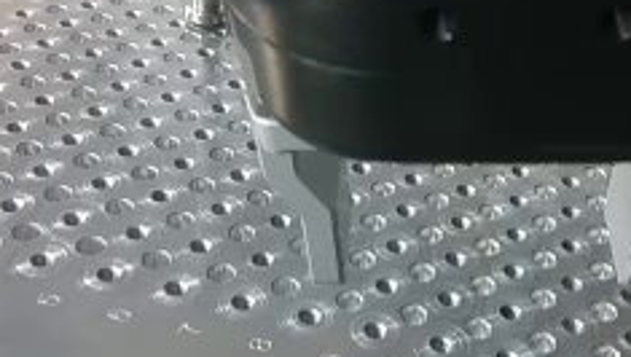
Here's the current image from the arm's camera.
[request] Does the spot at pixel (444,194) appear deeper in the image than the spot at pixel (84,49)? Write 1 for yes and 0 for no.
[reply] 0
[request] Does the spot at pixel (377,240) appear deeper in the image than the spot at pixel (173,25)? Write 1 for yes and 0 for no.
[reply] 0
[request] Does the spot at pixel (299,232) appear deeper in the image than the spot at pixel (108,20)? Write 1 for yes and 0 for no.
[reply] 0
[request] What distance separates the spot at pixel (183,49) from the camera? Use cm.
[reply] 36.5
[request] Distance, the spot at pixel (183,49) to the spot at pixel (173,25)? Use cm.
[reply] 2.6
